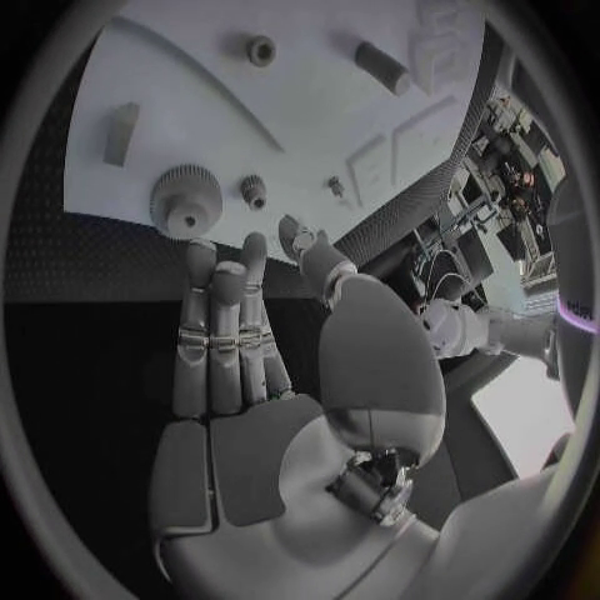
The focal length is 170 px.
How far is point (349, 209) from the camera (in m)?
0.254
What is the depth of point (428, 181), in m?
0.272
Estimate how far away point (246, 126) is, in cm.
9.4
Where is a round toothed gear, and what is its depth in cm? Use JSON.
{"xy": [186, 203], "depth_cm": 10.0}
